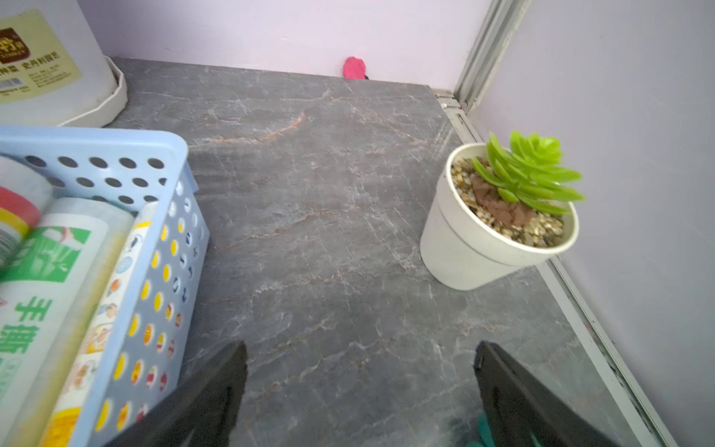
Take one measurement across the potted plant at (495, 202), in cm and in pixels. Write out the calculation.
Physical size ≈ 8.9 cm
Opposite edges: (472, 143), (521, 267)
Size in pixels = √((521 − 472)² + (267 − 143)²) = 133 px
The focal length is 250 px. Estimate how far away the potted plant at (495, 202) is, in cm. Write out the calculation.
Distance from the camera = focal length × physical size ÷ size in pixels = 250 × 8.9 ÷ 133 = 16.7 cm
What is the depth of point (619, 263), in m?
0.256
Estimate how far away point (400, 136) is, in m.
0.336
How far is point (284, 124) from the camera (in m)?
0.307
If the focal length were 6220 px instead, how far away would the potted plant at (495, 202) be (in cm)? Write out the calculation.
Distance from the camera = focal length × physical size ÷ size in pixels = 6220 × 8.9 ÷ 133 = 416.2 cm
